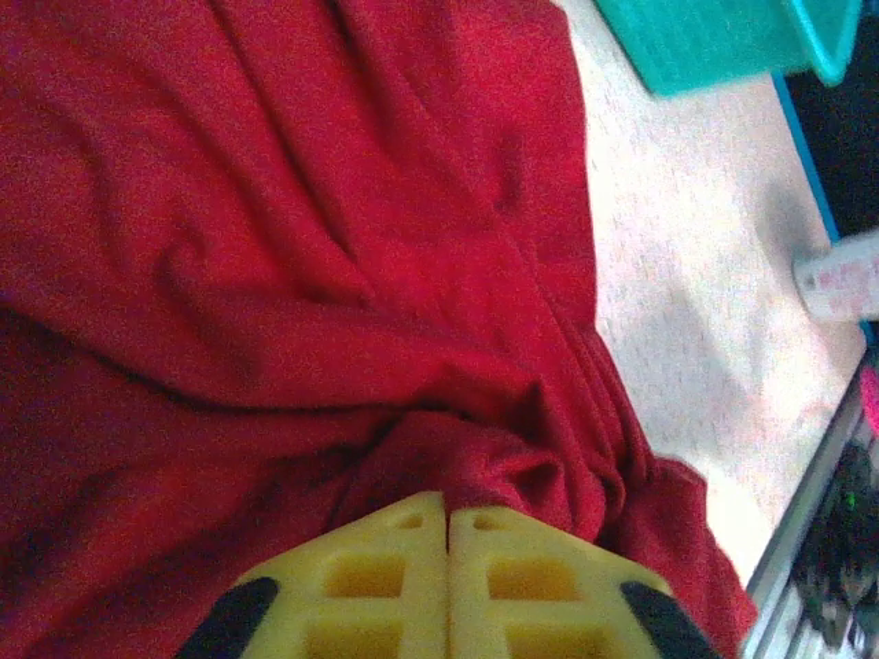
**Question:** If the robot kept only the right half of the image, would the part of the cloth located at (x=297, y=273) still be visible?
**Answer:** No

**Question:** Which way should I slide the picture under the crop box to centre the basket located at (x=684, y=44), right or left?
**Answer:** Left

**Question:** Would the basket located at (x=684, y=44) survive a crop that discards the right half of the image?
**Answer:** No

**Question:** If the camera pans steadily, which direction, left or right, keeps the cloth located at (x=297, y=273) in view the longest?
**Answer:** Left

